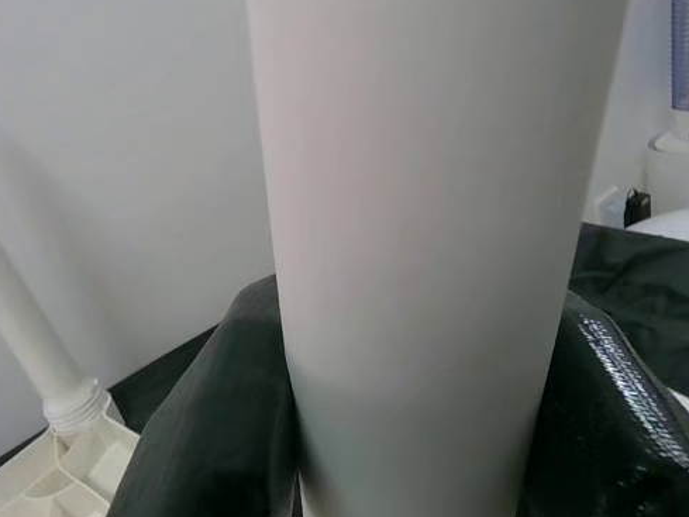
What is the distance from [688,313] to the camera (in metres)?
0.46

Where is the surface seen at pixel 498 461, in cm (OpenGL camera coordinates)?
(1.8, -2.3, -6.6)

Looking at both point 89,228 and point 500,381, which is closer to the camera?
point 500,381

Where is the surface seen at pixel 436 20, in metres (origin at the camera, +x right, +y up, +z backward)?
(0.008, 0.021, -0.050)

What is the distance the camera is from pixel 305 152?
0.05 metres

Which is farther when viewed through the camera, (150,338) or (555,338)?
(150,338)

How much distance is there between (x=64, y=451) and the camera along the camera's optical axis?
451mm

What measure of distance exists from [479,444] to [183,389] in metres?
0.03

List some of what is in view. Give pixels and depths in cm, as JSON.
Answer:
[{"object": "upright white leg", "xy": [437, 186], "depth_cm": 5.2}]

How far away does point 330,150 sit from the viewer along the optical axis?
5.3cm

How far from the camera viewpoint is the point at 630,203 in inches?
38.64

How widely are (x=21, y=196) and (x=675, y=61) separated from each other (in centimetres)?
93.3

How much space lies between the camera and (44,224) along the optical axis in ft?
1.71

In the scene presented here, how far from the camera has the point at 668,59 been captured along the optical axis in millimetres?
911

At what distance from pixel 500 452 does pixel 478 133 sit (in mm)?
36

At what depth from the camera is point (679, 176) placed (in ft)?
3.07
